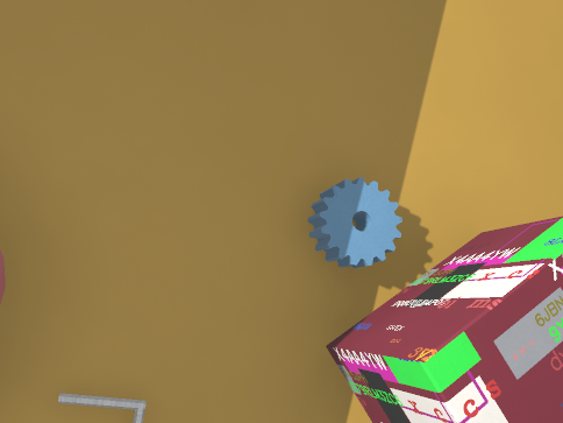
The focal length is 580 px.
Q: How distant is the gear near (366, 219) from the box near (496, 346) in centimetres? Round it.
A: 8
Q: What depth does the camera see the gear near (366, 219) at in centimetres? Round it.
A: 24
Q: Work out how far the box near (496, 346) is from the camera's viewpoint. Report lengths in centimetres. Round it.
A: 17
Q: Along the viewing direction, how far away is point (468, 259) in centimetres? Round it.
A: 24
